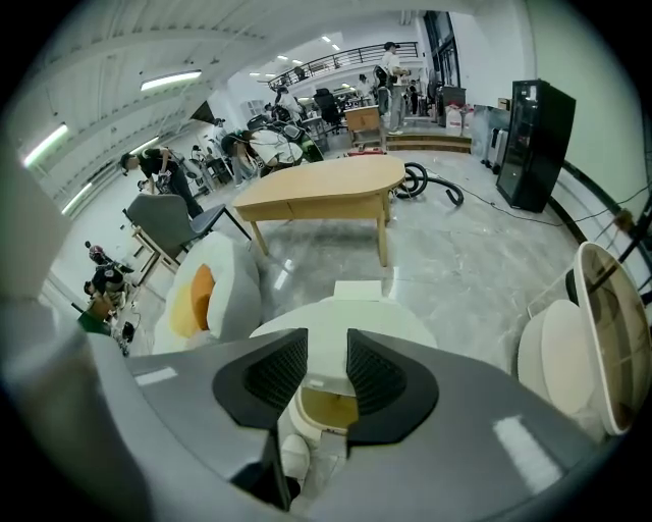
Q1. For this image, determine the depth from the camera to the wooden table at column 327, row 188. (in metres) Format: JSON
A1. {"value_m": 0.584}

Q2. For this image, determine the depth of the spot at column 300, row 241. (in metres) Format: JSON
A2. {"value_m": 1.134}

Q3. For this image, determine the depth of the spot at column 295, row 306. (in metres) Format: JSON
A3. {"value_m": 0.774}

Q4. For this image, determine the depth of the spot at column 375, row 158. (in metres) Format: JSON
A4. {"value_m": 0.717}

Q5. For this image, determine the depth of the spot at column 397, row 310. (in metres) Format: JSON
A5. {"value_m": 0.265}

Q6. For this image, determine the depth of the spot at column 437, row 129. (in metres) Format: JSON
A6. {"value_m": 1.990}

